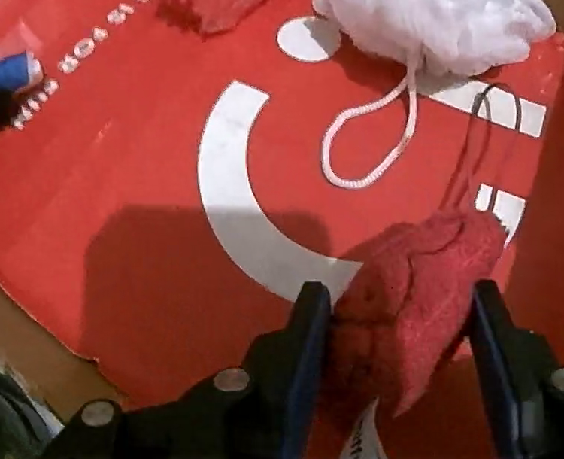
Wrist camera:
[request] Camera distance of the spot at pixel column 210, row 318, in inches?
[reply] Roughly 6.3 in from the viewpoint.
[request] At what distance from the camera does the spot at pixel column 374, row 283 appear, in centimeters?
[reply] That's 11.3 cm.
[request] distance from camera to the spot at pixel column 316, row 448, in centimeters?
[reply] Roughly 13.1 cm.
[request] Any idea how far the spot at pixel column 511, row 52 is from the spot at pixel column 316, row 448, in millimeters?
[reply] roughly 168 mm
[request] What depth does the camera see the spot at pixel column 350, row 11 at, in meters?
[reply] It's 0.172 m away.
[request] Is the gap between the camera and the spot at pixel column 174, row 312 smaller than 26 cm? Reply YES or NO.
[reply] YES.
